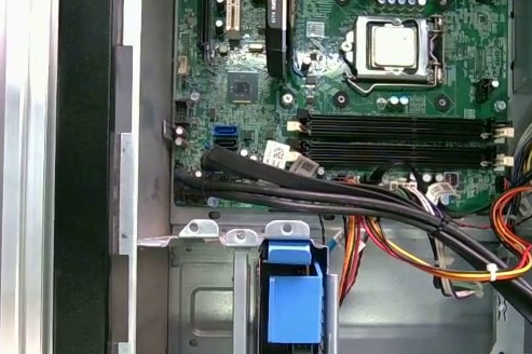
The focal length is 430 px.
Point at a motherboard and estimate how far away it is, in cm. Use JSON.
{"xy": [325, 69], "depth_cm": 31.3}
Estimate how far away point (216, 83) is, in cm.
31.0
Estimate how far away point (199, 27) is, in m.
0.306
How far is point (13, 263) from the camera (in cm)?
32.1
